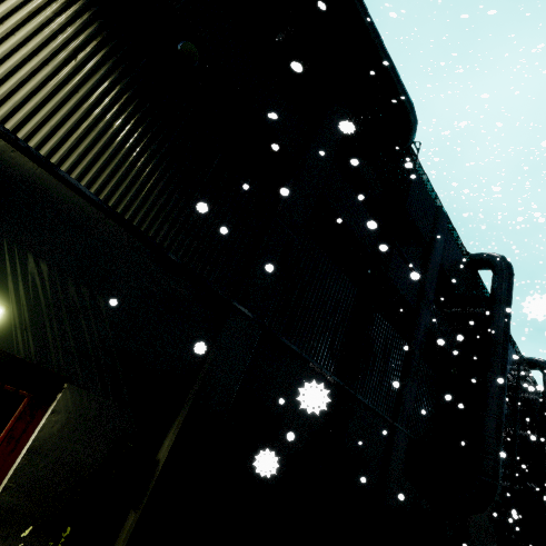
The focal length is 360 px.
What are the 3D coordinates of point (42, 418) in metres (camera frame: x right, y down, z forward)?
(-3.38, 2.15, 5.26)

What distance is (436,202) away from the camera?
16.2m

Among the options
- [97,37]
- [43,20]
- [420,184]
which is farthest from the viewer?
[420,184]

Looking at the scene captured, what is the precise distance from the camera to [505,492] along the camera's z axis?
813 inches

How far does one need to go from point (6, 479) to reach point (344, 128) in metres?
6.24

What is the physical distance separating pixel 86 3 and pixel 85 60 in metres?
1.00

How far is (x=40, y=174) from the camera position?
5.41m

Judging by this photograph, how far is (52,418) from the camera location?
525 centimetres

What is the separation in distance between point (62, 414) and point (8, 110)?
14.8 ft

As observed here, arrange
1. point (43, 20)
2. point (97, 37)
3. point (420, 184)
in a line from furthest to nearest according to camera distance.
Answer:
point (420, 184) → point (97, 37) → point (43, 20)

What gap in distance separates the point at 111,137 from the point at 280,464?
25.5 ft

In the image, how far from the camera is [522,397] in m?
24.3

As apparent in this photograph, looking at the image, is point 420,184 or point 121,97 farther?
point 420,184

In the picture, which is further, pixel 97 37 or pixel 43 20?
pixel 97 37

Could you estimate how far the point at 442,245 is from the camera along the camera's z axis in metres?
16.0

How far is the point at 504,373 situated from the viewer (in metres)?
15.6

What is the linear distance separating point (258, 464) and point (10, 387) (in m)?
4.89

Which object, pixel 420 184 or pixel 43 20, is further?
pixel 420 184

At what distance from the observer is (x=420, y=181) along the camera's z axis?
606 inches

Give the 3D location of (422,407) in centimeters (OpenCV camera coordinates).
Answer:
(587, 527, 1380)

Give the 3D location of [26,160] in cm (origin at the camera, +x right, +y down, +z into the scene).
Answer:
(-361, -165, 529)

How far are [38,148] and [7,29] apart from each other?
5.62 feet

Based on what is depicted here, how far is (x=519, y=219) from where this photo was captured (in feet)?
40.7
